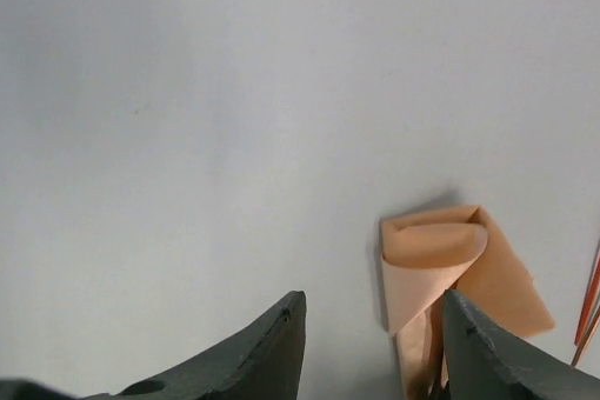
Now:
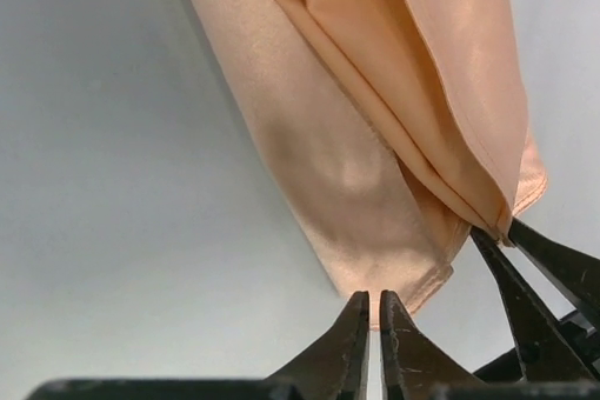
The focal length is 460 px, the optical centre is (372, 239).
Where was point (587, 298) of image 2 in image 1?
moved
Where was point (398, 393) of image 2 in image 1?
on the gripper
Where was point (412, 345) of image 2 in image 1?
on the gripper
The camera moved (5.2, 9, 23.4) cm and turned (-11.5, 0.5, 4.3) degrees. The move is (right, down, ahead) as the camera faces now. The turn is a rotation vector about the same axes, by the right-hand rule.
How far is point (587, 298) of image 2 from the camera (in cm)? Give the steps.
Same point in image 1: it moved, so can't triangulate
Depth ≈ 15.1 cm
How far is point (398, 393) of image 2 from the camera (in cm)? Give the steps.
Same point in image 1: it moves with the camera, so can't triangulate
Depth ≈ 7.1 cm
